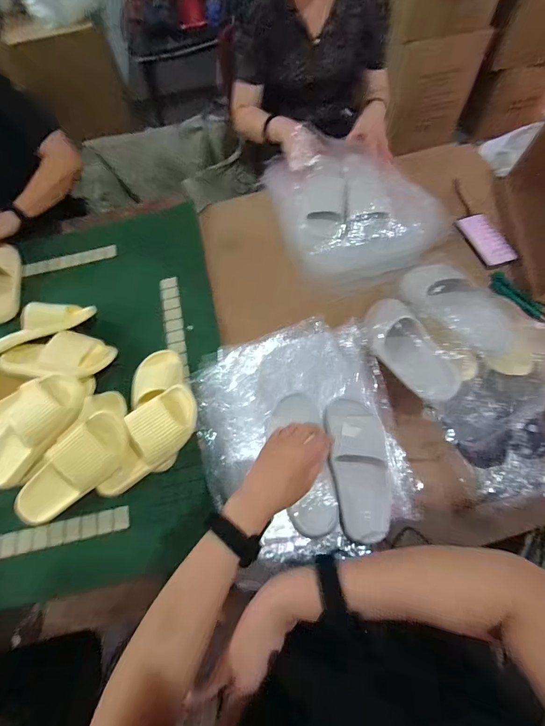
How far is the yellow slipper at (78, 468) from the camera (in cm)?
65.2
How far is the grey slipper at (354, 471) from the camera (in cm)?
64.7
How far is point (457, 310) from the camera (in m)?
0.64
